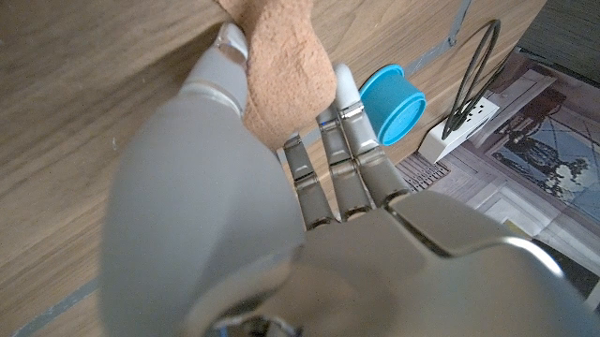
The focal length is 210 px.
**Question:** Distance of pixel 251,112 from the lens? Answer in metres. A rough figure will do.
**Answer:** approx. 0.11 m

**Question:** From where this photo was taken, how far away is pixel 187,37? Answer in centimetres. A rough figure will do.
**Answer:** approx. 11 cm

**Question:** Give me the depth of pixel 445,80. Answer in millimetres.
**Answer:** approx. 311 mm

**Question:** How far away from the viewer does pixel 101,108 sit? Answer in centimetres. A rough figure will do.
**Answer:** approx. 11 cm

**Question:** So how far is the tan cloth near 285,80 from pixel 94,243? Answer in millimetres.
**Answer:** approx. 190 mm

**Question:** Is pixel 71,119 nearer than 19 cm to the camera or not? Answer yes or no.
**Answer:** yes

